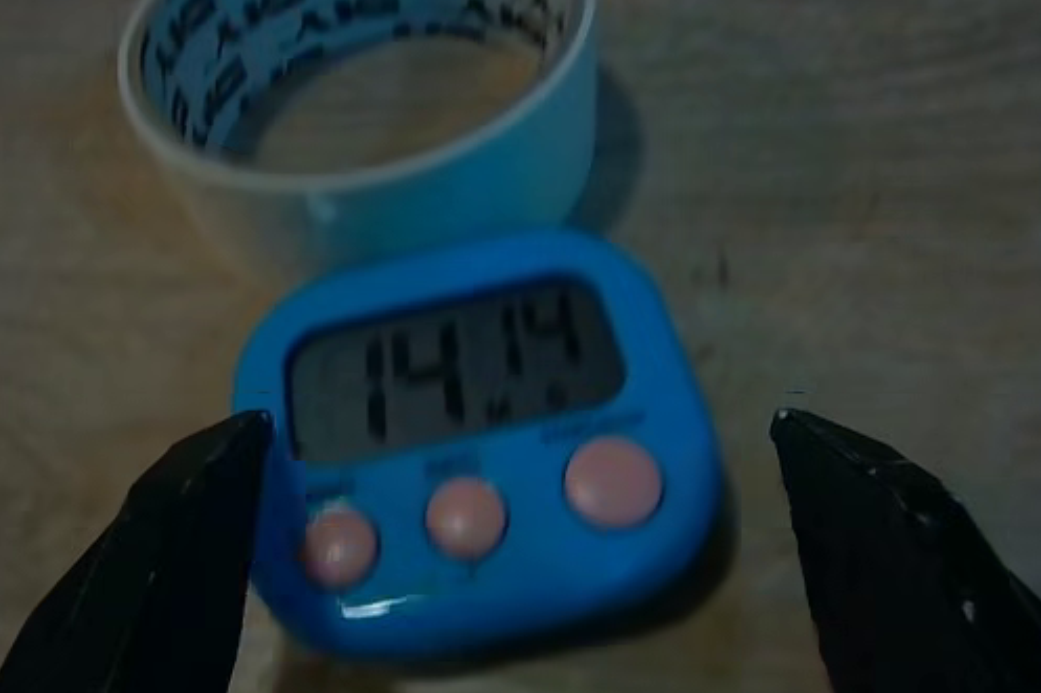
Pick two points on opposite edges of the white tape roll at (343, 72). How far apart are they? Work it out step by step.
Actual span ≈ 7.9 cm
Edge pixels: (130, 118), (594, 20)
Span in pixels = √((594 − 130)² + (118 − 20)²) = 474 px
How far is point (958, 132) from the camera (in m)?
0.164
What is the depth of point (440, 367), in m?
0.126
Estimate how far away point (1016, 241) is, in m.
0.149
